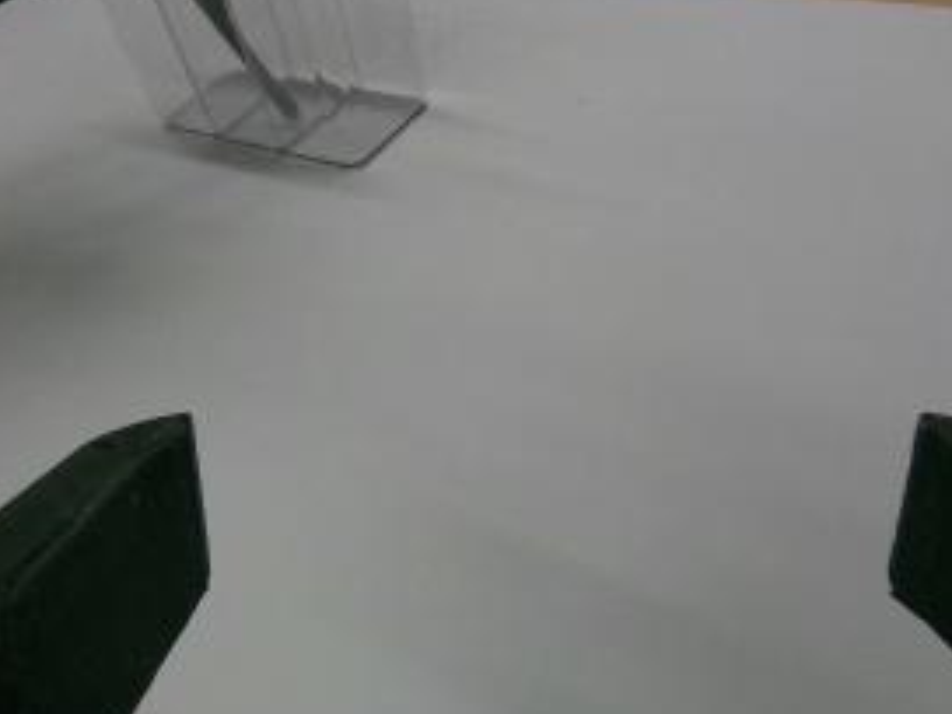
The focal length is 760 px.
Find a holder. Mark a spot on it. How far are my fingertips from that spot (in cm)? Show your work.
Where the fingertips would meet: pixel (538, 439), depth ≈ 11.2 cm
Holder: pixel (271, 54), depth ≈ 29.5 cm
Ahead = object depth - fingertip depth = 29.5 - 11.2 = 18.3 cm
Right of the fingertips ≈ -8.9 cm
Down from the fingertips ≈ -13.9 cm
Distance = sqrt(ahead^2 + right^2 + down^2) = sqrt(18.3^2 + (-8.9)^2 + (-13.9)^2) = 24.6 cm
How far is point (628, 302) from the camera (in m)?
0.247
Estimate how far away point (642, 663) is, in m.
0.170
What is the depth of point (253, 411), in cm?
23.8
